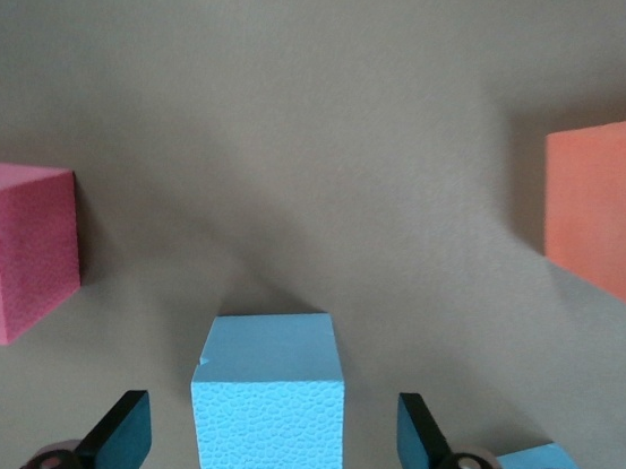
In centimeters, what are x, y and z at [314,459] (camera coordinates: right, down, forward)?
(0.0, 8.7, 16.5)

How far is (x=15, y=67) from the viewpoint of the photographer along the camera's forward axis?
18.8 cm

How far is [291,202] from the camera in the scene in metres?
0.209

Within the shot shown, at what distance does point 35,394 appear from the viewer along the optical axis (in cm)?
22.7

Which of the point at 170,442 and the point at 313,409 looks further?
the point at 170,442

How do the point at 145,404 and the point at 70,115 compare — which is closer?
the point at 145,404

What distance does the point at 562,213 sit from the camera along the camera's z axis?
0.201 meters

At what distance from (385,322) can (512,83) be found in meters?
0.127

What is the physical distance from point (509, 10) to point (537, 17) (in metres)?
0.012

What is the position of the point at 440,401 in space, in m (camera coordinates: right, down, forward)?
(0.071, 0.093, 0.240)

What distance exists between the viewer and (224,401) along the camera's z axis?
15.7cm

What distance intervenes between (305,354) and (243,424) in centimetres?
3.6

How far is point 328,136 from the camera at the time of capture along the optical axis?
0.202 metres

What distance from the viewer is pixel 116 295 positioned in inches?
8.50

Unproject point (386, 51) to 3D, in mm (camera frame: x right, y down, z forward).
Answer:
(32, -79, 194)

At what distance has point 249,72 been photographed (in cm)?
19.4

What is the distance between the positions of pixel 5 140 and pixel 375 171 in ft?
0.557

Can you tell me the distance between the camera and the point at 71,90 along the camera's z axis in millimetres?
192

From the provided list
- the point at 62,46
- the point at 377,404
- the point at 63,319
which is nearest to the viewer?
the point at 62,46

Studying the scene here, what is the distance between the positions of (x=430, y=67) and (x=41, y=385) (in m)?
0.252

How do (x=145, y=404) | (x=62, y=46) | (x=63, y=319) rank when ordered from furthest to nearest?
(x=63, y=319) → (x=62, y=46) → (x=145, y=404)

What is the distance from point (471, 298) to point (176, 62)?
180 millimetres

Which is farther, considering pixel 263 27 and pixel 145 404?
pixel 263 27
